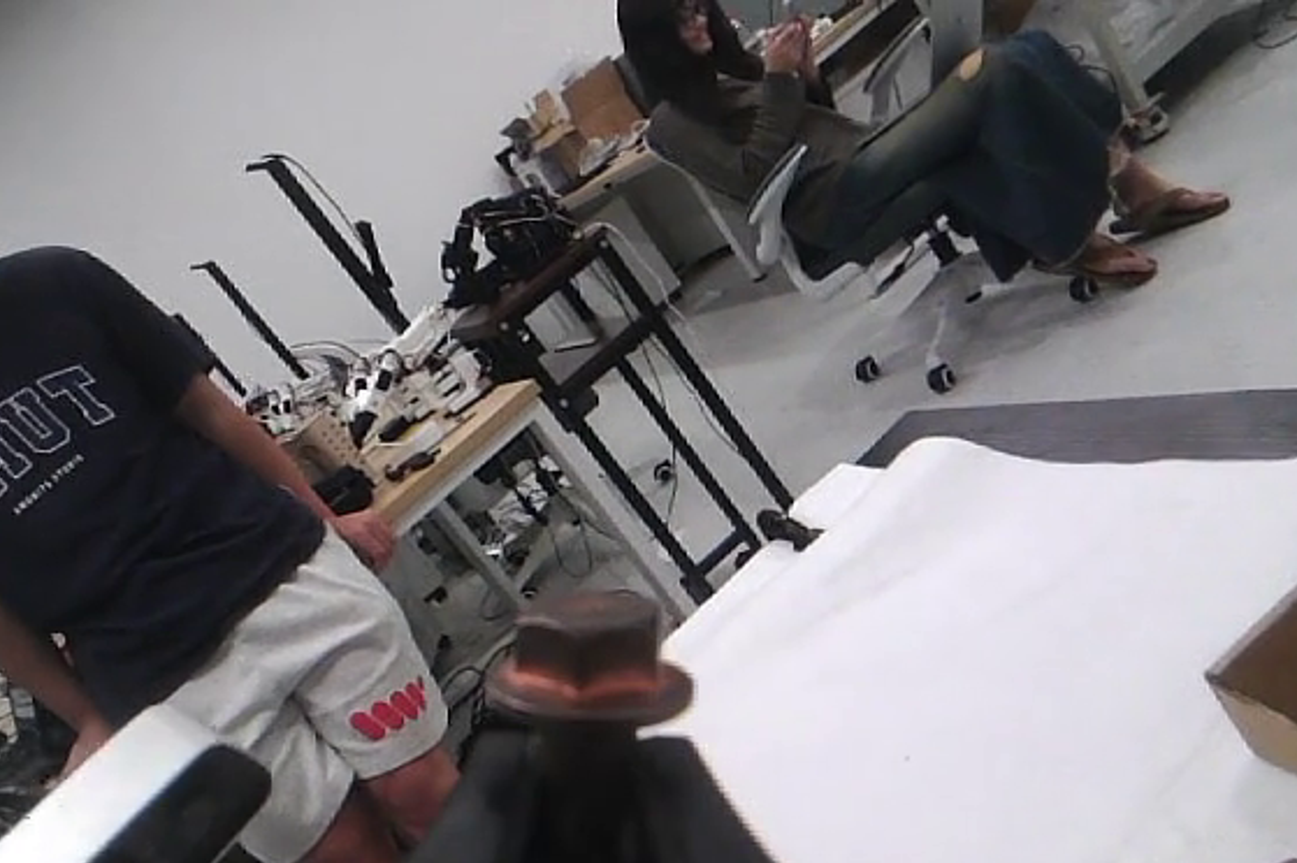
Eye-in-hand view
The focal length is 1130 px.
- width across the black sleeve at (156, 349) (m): 0.08
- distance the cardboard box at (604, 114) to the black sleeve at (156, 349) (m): 3.24
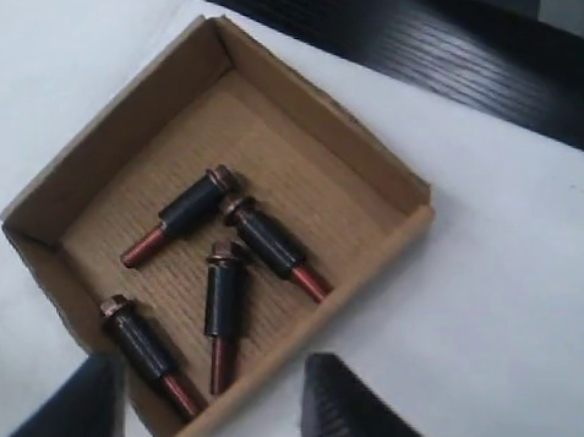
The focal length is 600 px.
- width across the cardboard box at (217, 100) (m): 0.17
